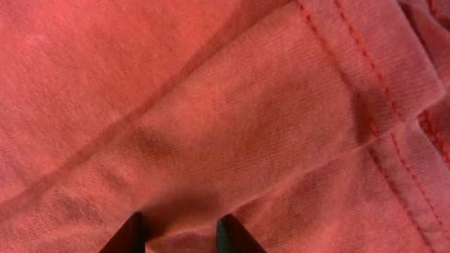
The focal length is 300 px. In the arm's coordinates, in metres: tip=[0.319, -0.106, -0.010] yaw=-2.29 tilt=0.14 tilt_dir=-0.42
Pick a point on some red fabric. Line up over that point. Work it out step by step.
Red fabric: pixel (184, 87)
Where the gripper would land: (187, 228)
Gap right in the picture ≈ -0.001 m
Gap up in the picture ≈ 0.045 m
Picture right, in the arm's axes = (cos(yaw), sin(yaw)) = (cos(-2.29), sin(-2.29)) = (-0.659, -0.752)
Picture up, in the arm's axes = (-sin(yaw), cos(yaw)) = (0.752, -0.659)
Move = gap right × picture right + gap up × picture up = -0.001 × (-0.659, -0.752) + 0.045 × (0.752, -0.659) = (0.034, -0.029) m
Target = tip + move = (0.319, -0.106) + (0.034, -0.029) = (0.353, -0.135) m
Distance to move = √(0.034² + (-0.029)²) = 0.045 m
Already lined up (within 0.02 m)? 0.045 ≥ 0.02, so no
